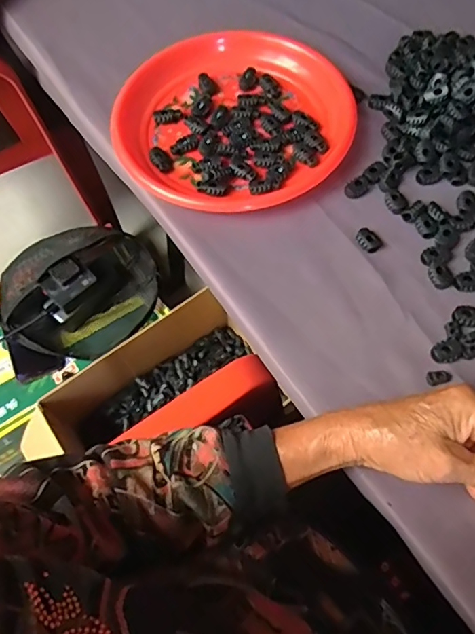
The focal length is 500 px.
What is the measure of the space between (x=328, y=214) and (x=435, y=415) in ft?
0.675

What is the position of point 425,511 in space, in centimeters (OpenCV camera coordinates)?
(12.9, 13.3, 34.4)

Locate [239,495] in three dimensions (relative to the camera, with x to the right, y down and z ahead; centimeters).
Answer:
(0.2, 11.5, 32.4)

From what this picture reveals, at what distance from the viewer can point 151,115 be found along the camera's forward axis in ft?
1.691

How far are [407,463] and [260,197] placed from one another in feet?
0.838

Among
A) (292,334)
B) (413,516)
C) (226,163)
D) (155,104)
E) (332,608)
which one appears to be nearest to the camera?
(332,608)

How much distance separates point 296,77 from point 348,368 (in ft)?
0.941

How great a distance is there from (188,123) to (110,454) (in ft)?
1.082

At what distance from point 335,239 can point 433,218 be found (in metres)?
0.089

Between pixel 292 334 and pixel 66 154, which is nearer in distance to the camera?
pixel 292 334

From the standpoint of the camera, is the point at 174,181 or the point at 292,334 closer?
the point at 292,334

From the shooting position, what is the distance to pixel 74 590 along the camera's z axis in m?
0.206

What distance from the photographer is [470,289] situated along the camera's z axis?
1.349 feet

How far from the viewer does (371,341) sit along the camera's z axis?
39.6cm

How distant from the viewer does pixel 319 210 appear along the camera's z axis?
44.0cm

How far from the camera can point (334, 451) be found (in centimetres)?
32.2

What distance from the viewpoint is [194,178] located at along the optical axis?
0.475 meters

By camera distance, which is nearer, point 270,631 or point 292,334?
point 270,631

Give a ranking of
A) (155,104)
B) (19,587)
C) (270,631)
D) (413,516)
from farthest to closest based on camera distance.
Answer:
(155,104) > (413,516) > (270,631) > (19,587)

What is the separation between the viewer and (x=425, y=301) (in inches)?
16.15

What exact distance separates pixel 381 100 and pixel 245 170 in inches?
6.20

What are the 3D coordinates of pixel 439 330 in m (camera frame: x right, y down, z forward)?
(0.160, 0.010, 0.398)

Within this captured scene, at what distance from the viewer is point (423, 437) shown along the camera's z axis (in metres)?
0.302
